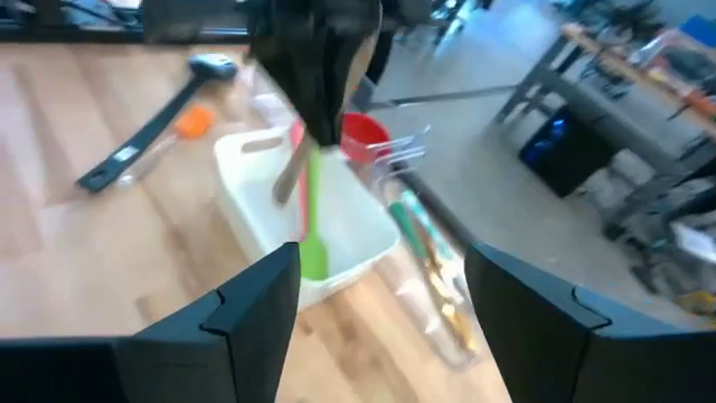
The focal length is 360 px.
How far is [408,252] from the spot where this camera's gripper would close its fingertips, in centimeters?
40.1

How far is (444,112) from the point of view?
109.06 inches

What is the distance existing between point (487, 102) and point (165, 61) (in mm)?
3066

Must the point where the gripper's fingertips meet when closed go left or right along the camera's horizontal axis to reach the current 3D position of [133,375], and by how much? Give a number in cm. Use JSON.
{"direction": "left", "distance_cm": 3.3}

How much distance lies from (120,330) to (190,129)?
273 mm

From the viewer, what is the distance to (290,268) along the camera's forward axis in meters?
0.090

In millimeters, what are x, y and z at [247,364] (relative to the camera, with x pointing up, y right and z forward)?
(-30, -20, 66)

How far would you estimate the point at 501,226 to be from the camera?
6.921ft

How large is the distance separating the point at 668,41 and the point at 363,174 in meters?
3.068

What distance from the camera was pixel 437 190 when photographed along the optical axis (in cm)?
210.2

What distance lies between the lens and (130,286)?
335 millimetres

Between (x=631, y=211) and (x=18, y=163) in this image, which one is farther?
(x=631, y=211)

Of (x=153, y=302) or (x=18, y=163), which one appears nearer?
(x=153, y=302)

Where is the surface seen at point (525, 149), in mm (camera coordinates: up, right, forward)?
(366, 1267, 2733)

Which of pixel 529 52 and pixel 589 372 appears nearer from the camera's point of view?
pixel 589 372

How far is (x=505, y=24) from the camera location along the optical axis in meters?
4.680

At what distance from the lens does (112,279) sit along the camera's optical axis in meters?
0.333

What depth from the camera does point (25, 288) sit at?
302 mm

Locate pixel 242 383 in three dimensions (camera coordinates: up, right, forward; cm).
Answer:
(-3.3, -2.0, 6.4)

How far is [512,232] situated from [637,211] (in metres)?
1.170

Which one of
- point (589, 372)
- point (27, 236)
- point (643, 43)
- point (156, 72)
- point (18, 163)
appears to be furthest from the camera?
point (643, 43)

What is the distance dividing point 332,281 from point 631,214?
298.5 cm

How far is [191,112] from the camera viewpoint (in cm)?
51.0

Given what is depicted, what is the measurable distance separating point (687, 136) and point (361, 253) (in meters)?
3.313

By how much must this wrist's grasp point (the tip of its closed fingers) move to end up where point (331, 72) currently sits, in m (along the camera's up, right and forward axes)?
(0.099, -0.027, 0.125)

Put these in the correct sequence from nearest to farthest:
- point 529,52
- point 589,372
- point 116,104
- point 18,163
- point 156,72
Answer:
point 589,372
point 18,163
point 116,104
point 156,72
point 529,52

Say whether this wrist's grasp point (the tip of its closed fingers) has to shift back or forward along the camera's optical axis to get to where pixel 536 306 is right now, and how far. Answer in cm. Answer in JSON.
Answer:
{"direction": "back", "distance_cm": 3.7}
